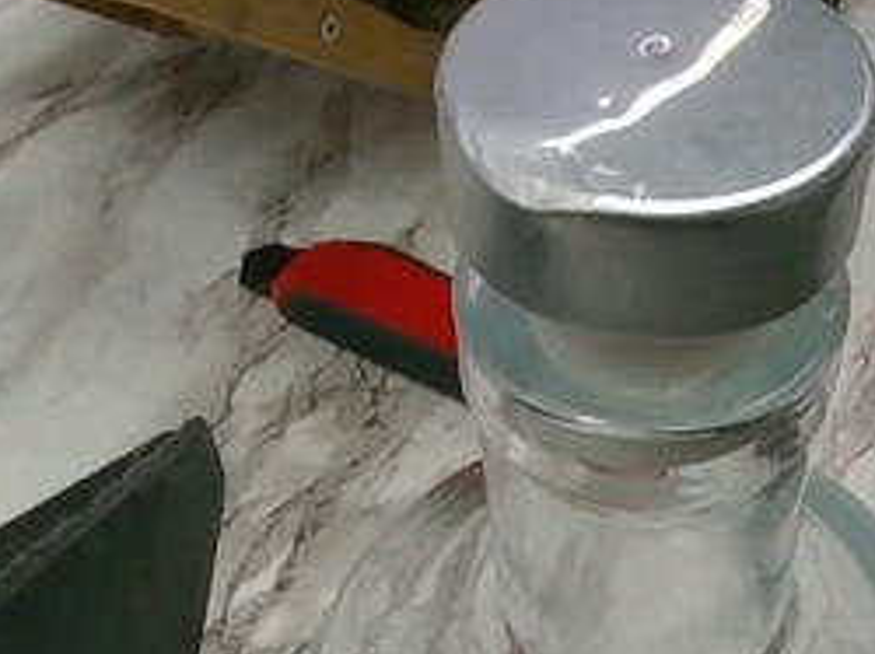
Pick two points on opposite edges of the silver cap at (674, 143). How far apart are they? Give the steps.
Actual span ≈ 3.0 cm
Edge pixels: (442, 143), (873, 143)
Apparent span = 873 - 442 = 431 px
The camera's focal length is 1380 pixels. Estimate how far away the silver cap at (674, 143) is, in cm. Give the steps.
Depth = focal length · actual span / apparent span = 1380 · 3.0 / 431 = 9.6 cm
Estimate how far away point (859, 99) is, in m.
0.099
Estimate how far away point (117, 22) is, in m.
0.512
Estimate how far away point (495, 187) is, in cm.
9.4
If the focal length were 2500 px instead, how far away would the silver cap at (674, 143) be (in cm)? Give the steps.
Depth = focal length · actual span / apparent span = 2500 · 3.0 / 431 = 17.4 cm
